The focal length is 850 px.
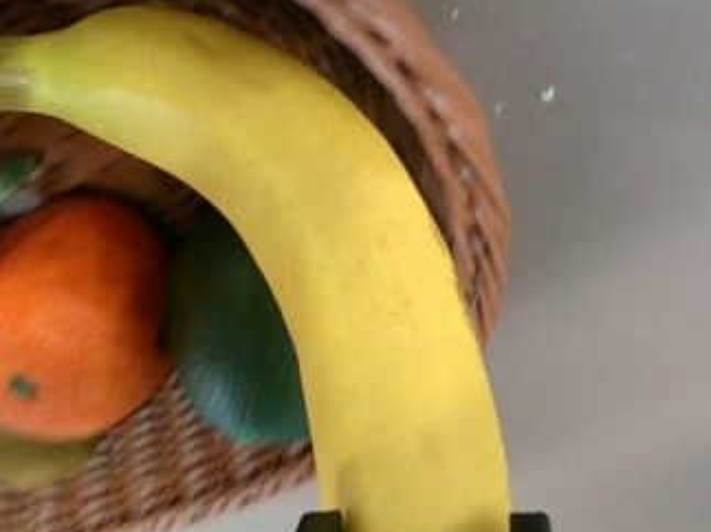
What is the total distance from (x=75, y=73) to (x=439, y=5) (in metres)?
0.114

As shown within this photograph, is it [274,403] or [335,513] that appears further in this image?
[274,403]

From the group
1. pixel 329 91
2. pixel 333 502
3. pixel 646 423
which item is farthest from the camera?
pixel 646 423

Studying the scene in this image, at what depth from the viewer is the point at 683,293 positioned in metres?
0.324

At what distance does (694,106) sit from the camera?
27.1 cm

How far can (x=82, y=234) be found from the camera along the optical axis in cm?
28.1

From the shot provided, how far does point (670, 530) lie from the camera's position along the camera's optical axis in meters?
0.431

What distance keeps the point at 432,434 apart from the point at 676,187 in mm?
181

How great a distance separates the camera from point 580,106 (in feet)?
0.909

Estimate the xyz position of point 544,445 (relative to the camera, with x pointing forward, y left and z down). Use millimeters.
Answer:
(395, -89, 85)

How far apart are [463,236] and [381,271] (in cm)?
7.1

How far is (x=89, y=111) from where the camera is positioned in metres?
0.199

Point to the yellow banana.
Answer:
(366, 308)

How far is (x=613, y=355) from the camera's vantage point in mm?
351

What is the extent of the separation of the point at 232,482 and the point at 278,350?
94 millimetres

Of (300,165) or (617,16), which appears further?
(617,16)

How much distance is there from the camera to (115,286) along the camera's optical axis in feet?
0.900

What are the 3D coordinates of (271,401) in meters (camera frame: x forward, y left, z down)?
(0.270, 0.025, 0.042)
